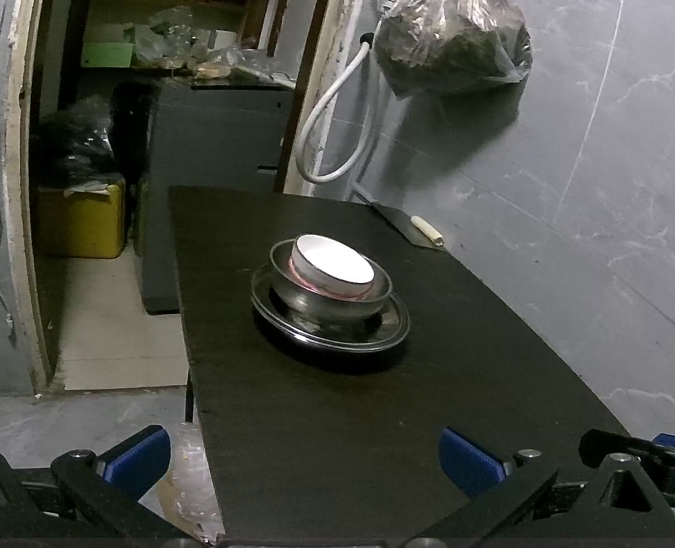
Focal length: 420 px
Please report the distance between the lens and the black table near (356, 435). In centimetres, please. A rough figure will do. approximately 31 cm
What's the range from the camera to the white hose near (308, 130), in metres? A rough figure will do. approximately 0.88 m
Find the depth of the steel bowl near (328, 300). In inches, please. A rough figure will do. approximately 15 in
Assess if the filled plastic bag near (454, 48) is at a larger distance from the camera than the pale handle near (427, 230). no
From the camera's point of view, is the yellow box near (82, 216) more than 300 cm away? no
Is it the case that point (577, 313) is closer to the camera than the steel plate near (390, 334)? no
